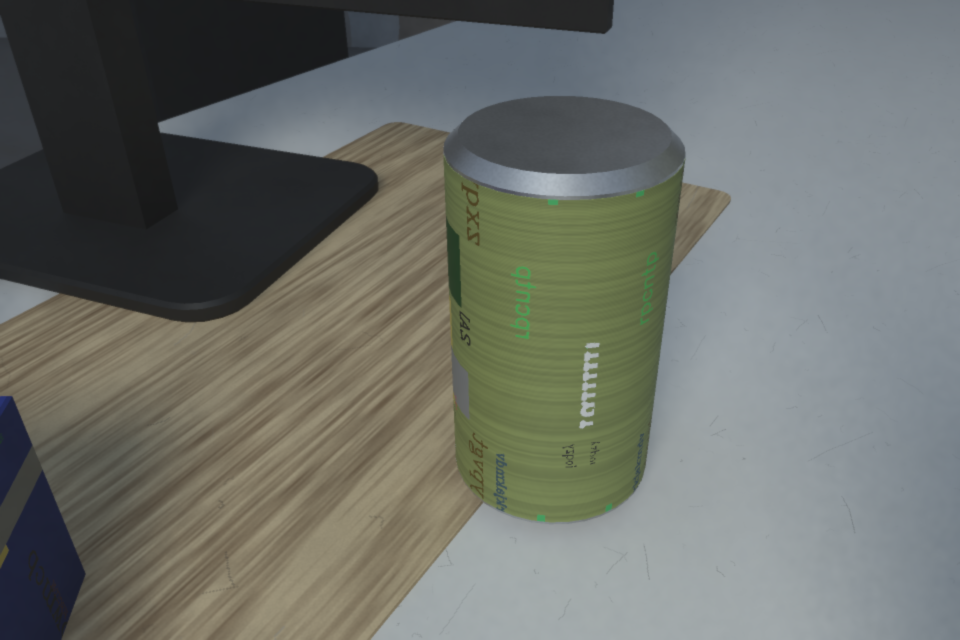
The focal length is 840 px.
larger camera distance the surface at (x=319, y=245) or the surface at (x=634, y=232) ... The surface at (x=319, y=245).
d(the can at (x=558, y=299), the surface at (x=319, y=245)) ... 23.9 cm.
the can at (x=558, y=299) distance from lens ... 21.9 cm.
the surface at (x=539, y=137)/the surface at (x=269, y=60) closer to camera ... The surface at (x=539, y=137).
